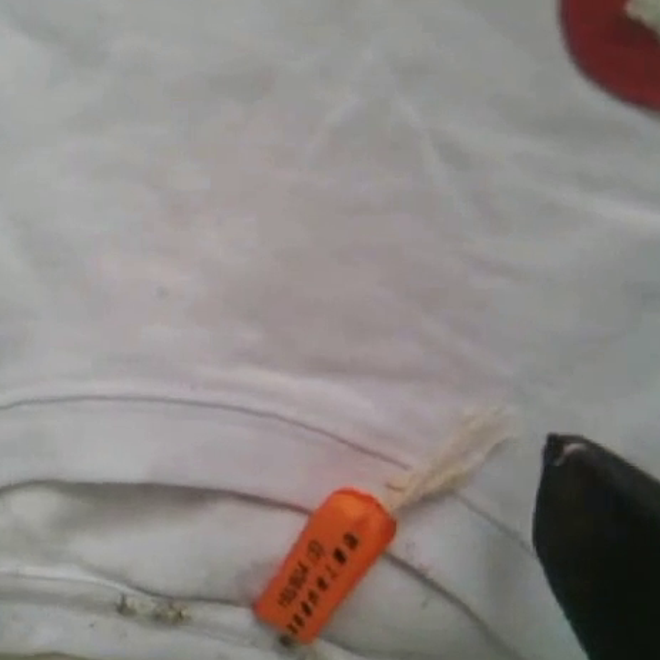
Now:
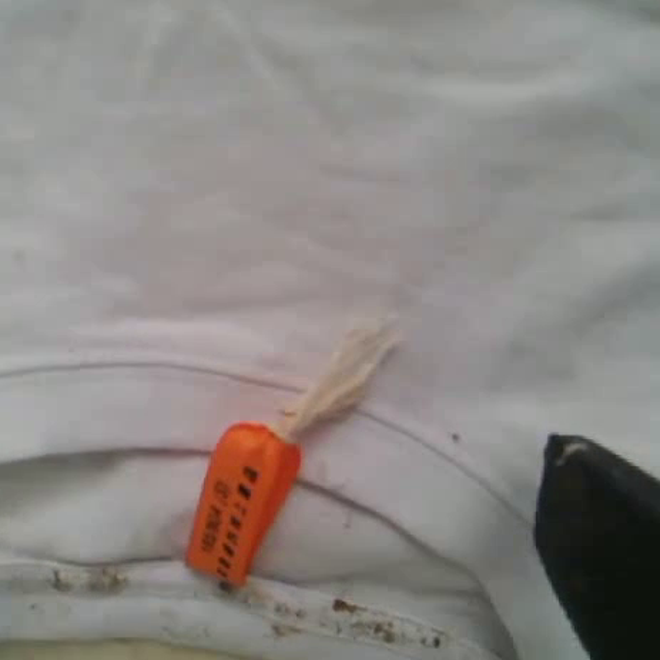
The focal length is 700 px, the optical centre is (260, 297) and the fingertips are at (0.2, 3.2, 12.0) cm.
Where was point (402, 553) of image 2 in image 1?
[473, 642]
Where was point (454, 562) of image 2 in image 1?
[520, 658]
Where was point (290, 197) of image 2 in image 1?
[430, 282]
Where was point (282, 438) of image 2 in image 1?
[388, 511]
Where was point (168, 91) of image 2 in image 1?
[339, 168]
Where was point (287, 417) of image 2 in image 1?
[393, 491]
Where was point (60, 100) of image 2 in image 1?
[237, 158]
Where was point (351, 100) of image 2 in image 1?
[509, 204]
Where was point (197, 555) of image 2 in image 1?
[270, 606]
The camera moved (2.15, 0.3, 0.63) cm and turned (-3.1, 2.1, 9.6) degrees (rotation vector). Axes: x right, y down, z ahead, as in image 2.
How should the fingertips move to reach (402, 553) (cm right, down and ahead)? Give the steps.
Same point in image 1: (473, 642)
Lens distortion: small
With the camera's turn undone = (473, 642) rotated by (3.1, -2.1, -9.6) degrees = (490, 556)
Parallax in x = 490 - 402 = 88 px
Pixels from centre = 490 - 260 = 230 px
Depth = (focal length * move right - pixels from centre * move ahead) / parallax = (700 * 2.15 - 230 * 0.63) / 88 = (1505 - 144.9) / 88 = 1360.1 / 88 = 15.5 cm
Right of the camera = (x - centre x) * depth / focal length = (402 - 260) * 15.5 / 700 = 3.1 cm
Down from the camera = (y - centre y) * depth / focal length = (553 - 297) * 15.5 / 700 = 5.7 cm
From the fingertips = (right, down, depth) - fingertips = (3.1, 5.7, 15.5) - (0.2, 3.2, 12.0) = (2.9, 2.5, 3.5) cm
If I closed now, would that point be between the fingertips? no
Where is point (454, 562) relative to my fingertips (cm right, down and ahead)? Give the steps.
Same point in image 1: (520, 658)
Lens distortion: small
With the camera's turn undone = (520, 658) rotated by (3.1, -2.1, -9.6) degrees = (537, 563)
Parallax in x = 537 - 454 = 83 px
Pixels from centre = 537 - 260 = 277 px
Depth = (focal length * move right - pixels from centre * move ahead) / parallax = (700 * 2.15 - 277 * 0.63) / 83 = (1505 - 174.51) / 83 = 1330.49 / 83 = 16.0 cm
Right of the camera = (x - centre x) * depth / focal length = (454 - 260) * 16.0 / 700 = 4.4 cm
Down from the camera = (y - centre y) * depth / focal length = (562 - 297) * 16.0 / 700 = 6.1 cm
From the fingertips = (right, down, depth) - fingertips = (4.4, 6.1, 16.0) - (0.2, 3.2, 12.0) = (4.2, 2.9, 4.0) cm
If I closed now, would that point be between the fingertips? no
